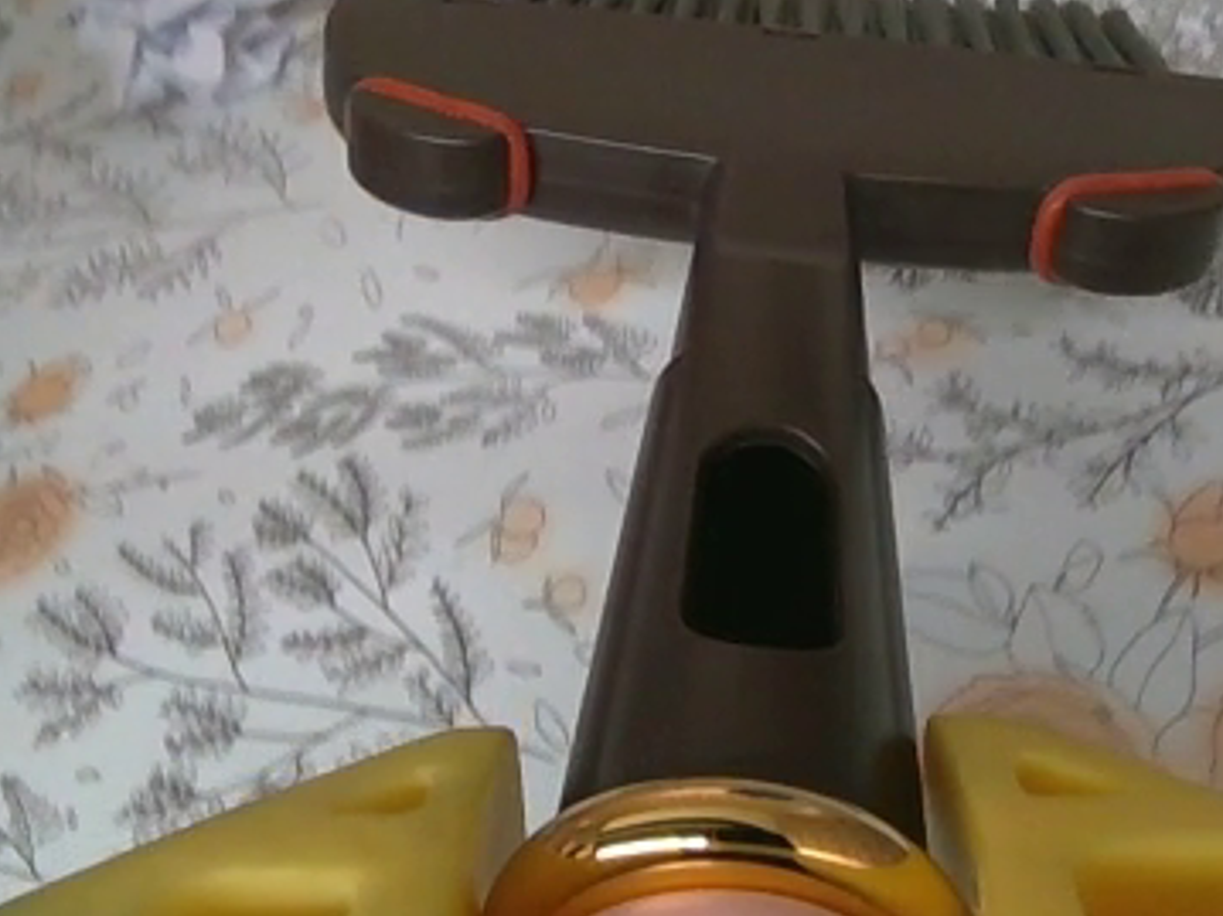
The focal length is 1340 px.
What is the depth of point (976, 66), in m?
0.199
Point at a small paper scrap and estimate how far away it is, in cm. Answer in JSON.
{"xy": [182, 25], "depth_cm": 36.1}
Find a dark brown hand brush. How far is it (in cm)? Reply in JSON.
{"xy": [802, 127], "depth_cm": 18.0}
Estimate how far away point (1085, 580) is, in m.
0.228
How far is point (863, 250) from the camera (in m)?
0.178
